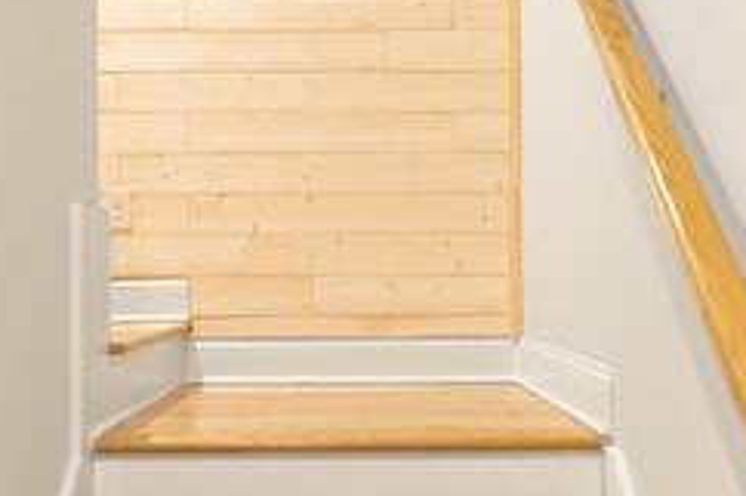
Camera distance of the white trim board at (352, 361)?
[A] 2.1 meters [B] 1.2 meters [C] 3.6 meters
[C]
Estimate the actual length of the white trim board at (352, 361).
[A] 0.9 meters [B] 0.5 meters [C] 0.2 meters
[A]
